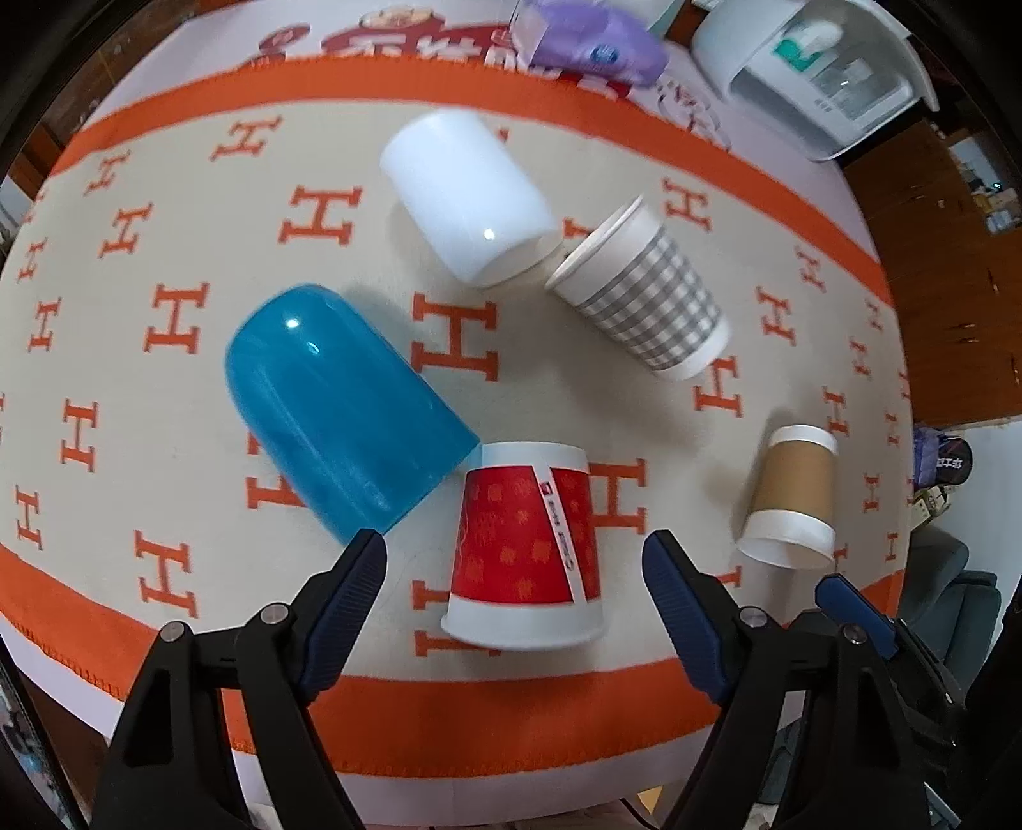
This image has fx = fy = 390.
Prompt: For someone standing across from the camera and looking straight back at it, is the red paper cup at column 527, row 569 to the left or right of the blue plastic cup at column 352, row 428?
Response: left

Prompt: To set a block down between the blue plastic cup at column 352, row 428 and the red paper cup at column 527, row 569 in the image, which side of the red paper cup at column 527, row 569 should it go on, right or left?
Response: left

